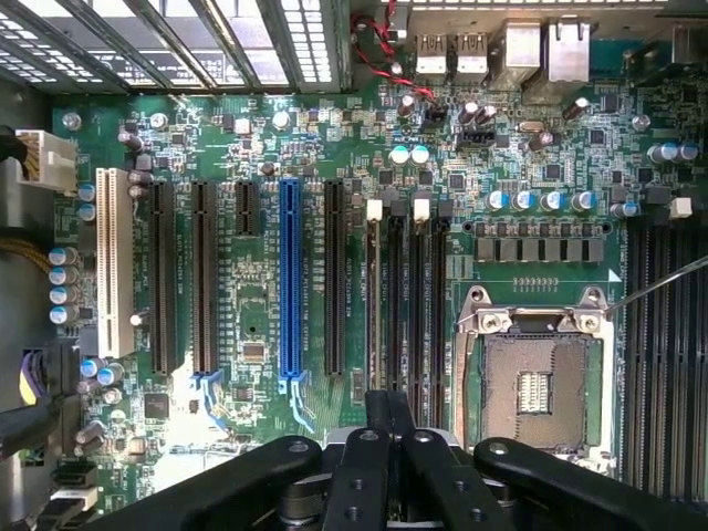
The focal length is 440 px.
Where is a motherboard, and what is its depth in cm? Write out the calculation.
Location: (289, 254)
Edges: (56, 297), (629, 257)
Size in the image = sqrt((629 - 56)**2 + (297 - 257)**2) = 574 px
Actual size ~ 27.1 cm
Distance = focal length * actual size / size in the image = 440 * 27.1 / 574 = 20.8 cm
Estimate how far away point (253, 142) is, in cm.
20.7
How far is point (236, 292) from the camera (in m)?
0.210
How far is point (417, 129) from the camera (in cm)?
20.6
